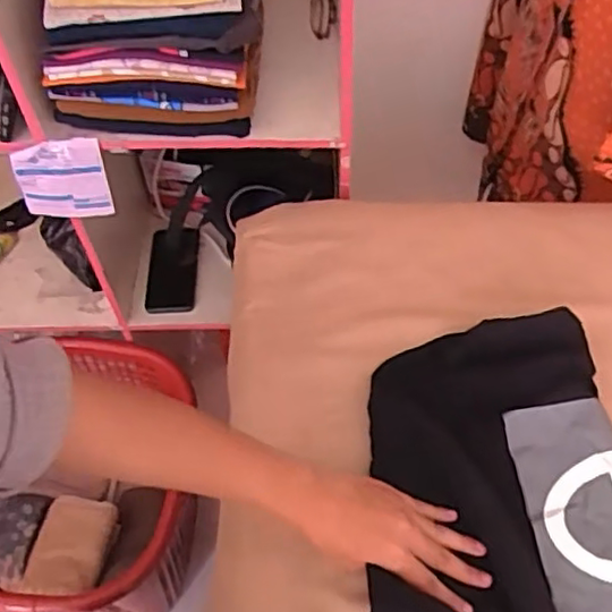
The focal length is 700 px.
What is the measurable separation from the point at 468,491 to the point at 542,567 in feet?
0.25

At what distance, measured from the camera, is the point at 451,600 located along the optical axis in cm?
54.1

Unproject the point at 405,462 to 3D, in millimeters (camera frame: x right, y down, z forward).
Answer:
(83, 131, 599)

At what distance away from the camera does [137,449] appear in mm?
461

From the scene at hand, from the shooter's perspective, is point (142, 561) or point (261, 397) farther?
point (142, 561)

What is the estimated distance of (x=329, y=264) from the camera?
29.19 inches

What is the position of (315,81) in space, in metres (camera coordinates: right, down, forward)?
(0.012, -0.275, 0.843)

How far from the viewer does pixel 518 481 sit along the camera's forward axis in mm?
602

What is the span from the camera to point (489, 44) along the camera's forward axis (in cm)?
108.9

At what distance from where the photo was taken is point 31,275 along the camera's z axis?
3.895 ft

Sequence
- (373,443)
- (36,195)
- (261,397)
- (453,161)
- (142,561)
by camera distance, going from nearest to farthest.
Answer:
1. (373,443)
2. (261,397)
3. (36,195)
4. (142,561)
5. (453,161)

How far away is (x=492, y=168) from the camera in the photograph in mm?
1102

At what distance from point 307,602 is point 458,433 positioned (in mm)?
187

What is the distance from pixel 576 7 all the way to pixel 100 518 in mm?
994

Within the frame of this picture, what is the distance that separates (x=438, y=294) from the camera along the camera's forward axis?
27.97 inches

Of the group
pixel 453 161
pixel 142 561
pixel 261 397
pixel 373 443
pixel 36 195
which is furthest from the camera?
pixel 453 161

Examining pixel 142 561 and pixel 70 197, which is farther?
pixel 142 561

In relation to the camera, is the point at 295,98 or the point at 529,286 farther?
the point at 295,98

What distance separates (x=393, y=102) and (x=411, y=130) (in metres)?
0.07

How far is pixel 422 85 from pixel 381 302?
0.67m

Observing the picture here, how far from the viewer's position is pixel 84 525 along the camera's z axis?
1.12 m

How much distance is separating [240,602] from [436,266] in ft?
1.21

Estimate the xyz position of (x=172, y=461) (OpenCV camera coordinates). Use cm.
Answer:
(-9.0, 10.4, 47.8)
